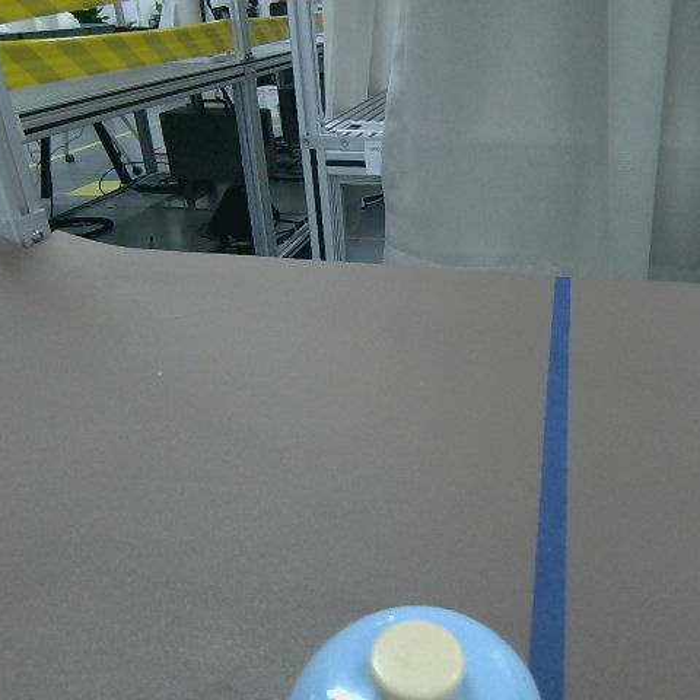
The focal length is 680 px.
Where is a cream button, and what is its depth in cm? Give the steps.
Location: (419, 664)
Opposite edges: (371, 660), (464, 660)
Size in the image = 464 − 371 = 93 px
Actual size ≈ 2.0 cm
Distance from the camera = focal length × actual size ÷ size in the image = 680 × 2.0 ÷ 93 = 14.6 cm
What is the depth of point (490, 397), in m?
0.324
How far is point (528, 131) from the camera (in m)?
0.958
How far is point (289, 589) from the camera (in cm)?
22.1
